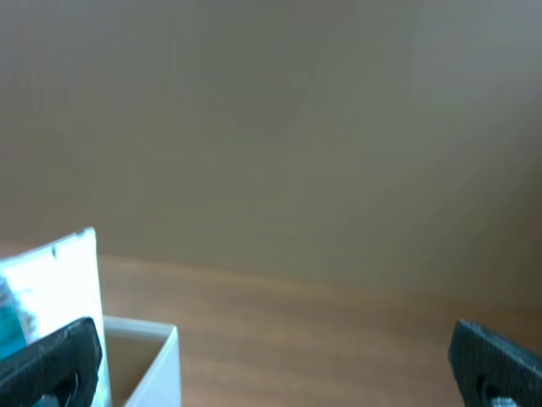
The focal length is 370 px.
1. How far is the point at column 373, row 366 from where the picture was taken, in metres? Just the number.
0.470
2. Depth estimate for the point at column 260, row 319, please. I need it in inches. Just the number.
22.1
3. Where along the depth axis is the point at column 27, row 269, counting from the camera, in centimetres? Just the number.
26.5
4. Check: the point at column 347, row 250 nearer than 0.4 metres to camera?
no
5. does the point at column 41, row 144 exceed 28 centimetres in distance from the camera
yes
